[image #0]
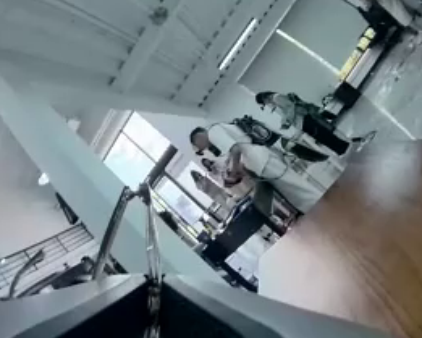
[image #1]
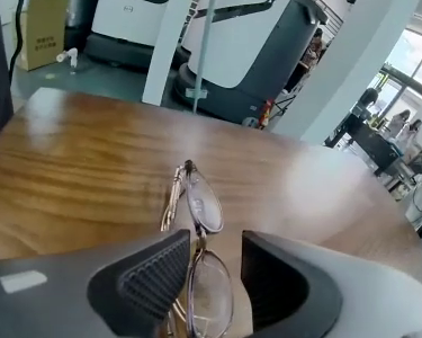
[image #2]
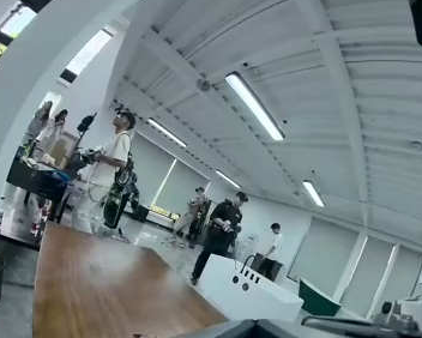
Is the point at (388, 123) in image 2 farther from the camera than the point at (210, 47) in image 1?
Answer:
Yes
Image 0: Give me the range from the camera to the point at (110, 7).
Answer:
About 191 centimetres
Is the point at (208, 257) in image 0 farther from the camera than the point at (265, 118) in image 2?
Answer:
No
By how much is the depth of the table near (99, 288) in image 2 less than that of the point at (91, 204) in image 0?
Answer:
68 centimetres
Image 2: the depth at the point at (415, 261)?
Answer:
About 203 centimetres
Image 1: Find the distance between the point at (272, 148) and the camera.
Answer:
About 31 centimetres
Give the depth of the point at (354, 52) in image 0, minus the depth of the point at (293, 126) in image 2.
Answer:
201 centimetres
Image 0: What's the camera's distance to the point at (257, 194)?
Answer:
About 171 centimetres
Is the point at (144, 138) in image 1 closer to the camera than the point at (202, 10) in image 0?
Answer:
Yes
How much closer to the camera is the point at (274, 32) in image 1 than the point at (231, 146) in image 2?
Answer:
374 centimetres
